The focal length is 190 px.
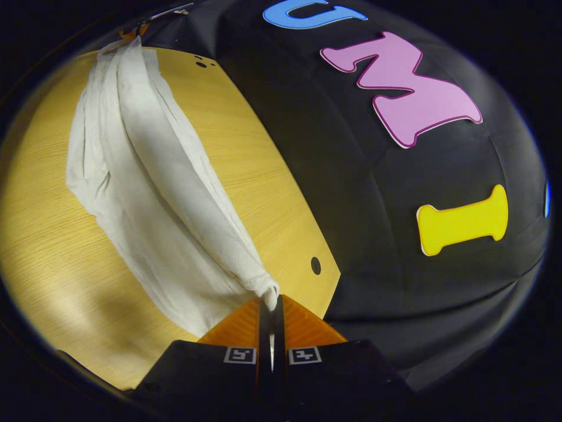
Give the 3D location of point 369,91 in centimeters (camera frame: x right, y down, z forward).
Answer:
(22.4, -33.0, 33.4)

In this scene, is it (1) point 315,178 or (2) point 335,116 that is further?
(1) point 315,178

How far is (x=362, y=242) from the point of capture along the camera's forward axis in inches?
21.17

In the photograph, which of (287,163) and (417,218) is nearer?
(417,218)

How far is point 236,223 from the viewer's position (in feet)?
1.074

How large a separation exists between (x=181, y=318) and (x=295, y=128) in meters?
0.572

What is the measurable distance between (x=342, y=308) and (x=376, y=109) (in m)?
0.746

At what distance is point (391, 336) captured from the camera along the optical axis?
416 mm

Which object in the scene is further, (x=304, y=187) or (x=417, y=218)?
(x=304, y=187)

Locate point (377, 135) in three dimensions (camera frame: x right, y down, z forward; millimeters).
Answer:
(241, -210, 388)

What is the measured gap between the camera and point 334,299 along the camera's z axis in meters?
0.632

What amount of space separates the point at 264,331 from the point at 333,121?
516 millimetres

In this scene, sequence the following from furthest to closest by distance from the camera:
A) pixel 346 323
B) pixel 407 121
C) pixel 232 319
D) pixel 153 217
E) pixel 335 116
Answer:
pixel 346 323
pixel 335 116
pixel 407 121
pixel 153 217
pixel 232 319

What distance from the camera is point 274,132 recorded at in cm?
57.0

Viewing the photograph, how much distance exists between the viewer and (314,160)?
53.8cm

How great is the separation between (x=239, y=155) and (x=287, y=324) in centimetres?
42.0

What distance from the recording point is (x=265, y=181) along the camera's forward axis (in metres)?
0.473

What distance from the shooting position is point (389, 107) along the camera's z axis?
326 mm

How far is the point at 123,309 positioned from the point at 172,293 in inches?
2.67

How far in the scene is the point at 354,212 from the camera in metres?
0.526

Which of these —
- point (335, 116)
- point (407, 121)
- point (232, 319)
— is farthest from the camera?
point (335, 116)

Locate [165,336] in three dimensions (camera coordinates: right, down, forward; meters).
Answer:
(-0.129, 0.163, 0.137)

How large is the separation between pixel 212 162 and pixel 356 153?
1.163 ft
